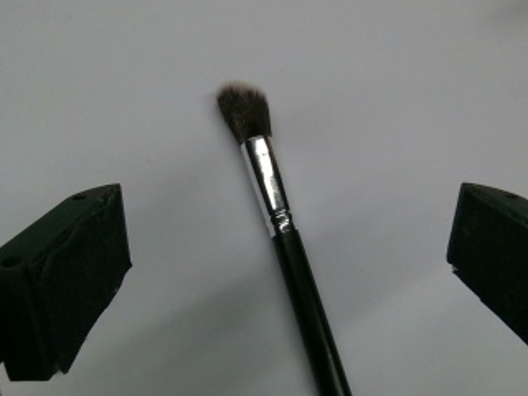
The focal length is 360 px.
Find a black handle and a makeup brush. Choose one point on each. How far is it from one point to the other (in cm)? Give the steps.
Black handle: pixel (320, 345), depth ≈ 13.7 cm
Makeup brush: pixel (243, 103), depth ≈ 17.1 cm
Gap in the image plane ≈ 10.7 cm
Depth gap = 17.1 − 13.7 = 3.4 cm
Straight-line distance = √(gap in the image plane² + depth gap²) = √(10.7² + 3.4²) = 11.2 cm
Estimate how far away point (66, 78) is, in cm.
16.6
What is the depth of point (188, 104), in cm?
17.1
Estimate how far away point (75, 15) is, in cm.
18.0
